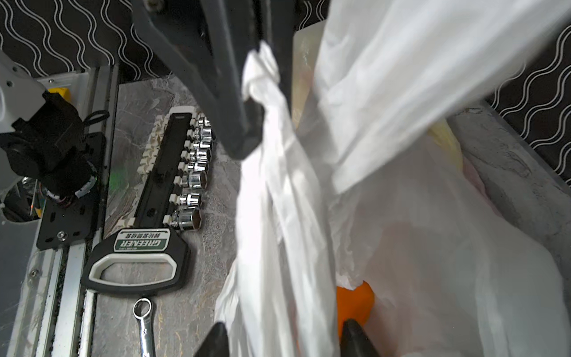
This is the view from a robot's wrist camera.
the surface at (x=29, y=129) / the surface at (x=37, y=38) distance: 0.350m
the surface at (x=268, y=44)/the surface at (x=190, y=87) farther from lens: the surface at (x=190, y=87)
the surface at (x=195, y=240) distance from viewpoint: 0.425m
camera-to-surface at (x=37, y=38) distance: 0.568m
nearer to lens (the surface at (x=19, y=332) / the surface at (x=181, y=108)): the surface at (x=19, y=332)
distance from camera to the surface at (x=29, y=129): 0.344m
